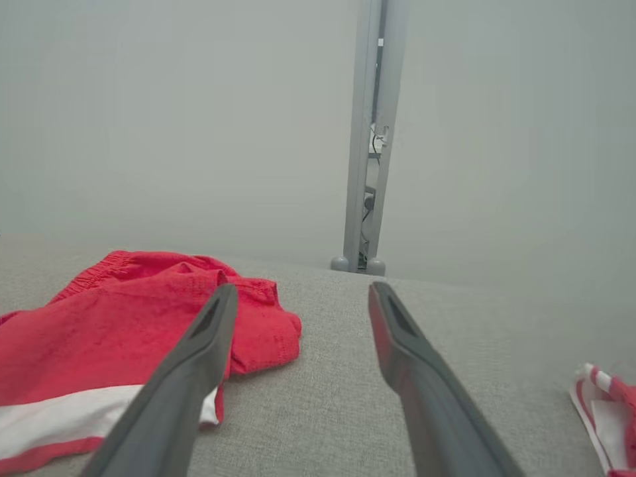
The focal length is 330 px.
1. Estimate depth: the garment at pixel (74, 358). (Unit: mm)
202 mm
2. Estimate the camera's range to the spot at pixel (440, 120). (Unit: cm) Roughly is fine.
59 cm
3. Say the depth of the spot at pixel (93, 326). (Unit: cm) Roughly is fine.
21 cm
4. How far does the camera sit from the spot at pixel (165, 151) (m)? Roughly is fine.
0.68 m
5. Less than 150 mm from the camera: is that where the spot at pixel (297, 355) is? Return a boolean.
false
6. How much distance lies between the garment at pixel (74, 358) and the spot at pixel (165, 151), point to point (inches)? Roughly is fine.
22 in
